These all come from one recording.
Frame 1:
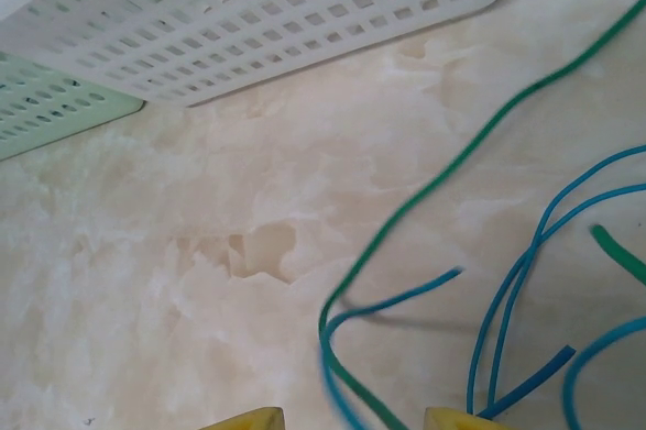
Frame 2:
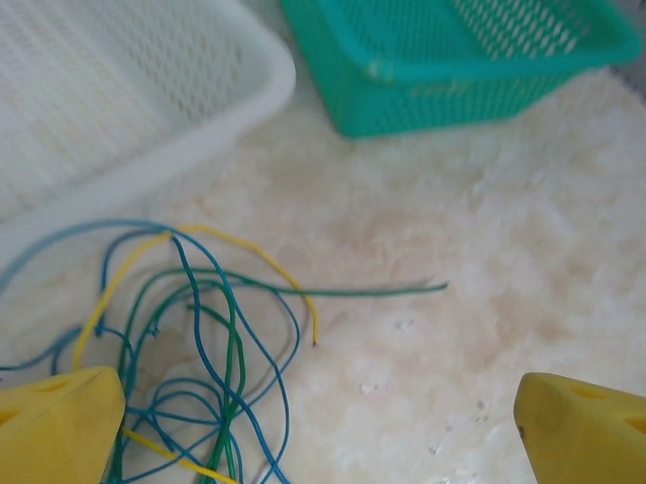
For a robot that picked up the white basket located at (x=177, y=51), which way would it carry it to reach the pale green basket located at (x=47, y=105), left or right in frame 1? left
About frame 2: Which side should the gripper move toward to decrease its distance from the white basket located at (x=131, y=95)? left
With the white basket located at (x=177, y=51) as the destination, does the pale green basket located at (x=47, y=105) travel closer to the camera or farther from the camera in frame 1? closer
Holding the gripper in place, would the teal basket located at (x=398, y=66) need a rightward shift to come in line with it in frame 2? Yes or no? No
